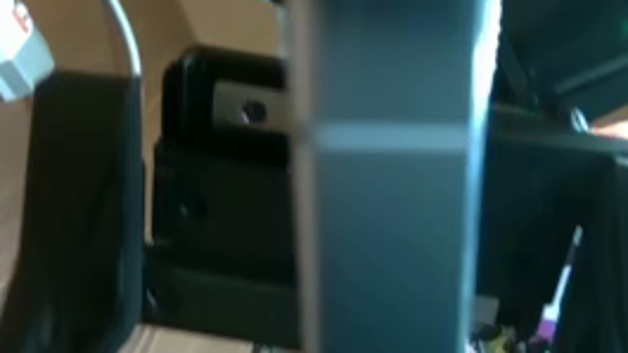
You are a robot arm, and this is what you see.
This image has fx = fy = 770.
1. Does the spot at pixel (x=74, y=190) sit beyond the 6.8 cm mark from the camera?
Yes
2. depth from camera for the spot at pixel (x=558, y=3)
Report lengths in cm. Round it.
About 22 cm
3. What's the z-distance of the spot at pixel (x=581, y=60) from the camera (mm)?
About 226 mm
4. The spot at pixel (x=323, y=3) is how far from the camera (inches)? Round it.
About 2 in
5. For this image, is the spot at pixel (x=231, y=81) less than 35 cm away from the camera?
Yes
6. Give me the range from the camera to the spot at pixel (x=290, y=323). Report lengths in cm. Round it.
About 19 cm
